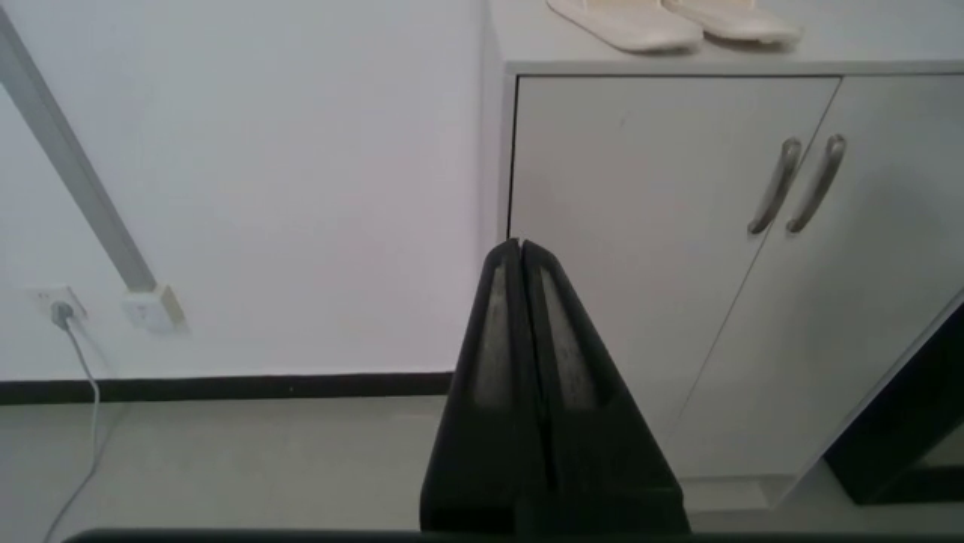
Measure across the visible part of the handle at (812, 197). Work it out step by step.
Actual size ≈ 8.5 cm
Edges: (795, 233), (842, 136)
Apparent size = √((842 - 795)² + (233 - 136)²) = 108 px
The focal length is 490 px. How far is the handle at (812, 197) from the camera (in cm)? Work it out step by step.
Distance from the camera = focal length × actual size / apparent size = 490 × 8.5 / 108 = 38.6 cm
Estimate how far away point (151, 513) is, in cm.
77.7
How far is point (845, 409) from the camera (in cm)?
61.9
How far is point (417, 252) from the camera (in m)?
0.737
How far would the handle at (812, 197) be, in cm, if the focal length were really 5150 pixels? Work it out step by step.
Distance from the camera = focal length × actual size / apparent size = 5150 × 8.5 / 108 = 405.3 cm
